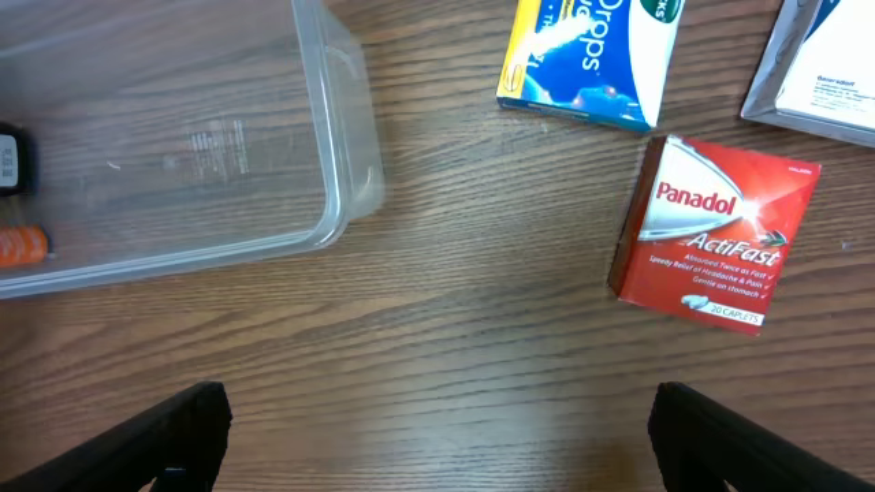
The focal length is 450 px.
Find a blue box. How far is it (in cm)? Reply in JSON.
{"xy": [591, 47], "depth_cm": 21.6}
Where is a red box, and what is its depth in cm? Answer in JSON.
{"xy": [721, 198], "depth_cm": 21.4}
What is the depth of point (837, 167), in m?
0.227
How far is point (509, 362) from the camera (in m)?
0.275
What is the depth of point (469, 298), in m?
0.275
